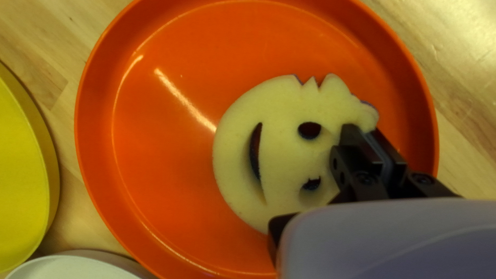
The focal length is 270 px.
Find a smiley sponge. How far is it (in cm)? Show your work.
Location: (278, 132)
Opposite edges: (231, 209), (343, 82)
Size in pixels = √((343 - 231)² + (209 - 82)²) = 169 px
Physical size ≈ 10.6 cm
Distance from the camera = focal length × physical size / size in pixels = 270 × 10.6 / 169 = 16.9 cm
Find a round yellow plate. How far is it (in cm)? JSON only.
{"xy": [30, 180], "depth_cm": 25.7}
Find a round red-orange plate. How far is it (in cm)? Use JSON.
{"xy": [185, 52], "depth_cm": 19.6}
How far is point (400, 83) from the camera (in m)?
0.17
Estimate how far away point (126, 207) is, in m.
0.24
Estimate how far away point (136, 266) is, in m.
0.25
